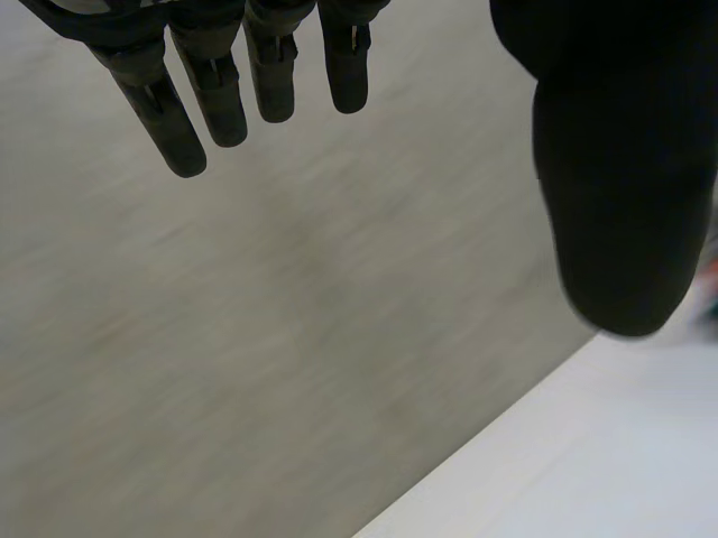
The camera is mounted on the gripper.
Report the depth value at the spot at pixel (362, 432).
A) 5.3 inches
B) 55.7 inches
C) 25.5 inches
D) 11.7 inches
C
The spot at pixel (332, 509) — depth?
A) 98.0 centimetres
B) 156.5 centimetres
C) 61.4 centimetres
C
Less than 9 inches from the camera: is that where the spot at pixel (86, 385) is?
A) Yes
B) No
B
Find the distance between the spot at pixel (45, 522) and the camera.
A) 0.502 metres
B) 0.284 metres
A
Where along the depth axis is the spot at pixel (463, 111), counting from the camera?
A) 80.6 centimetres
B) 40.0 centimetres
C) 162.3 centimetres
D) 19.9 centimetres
A
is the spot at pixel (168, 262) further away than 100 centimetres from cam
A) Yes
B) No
B
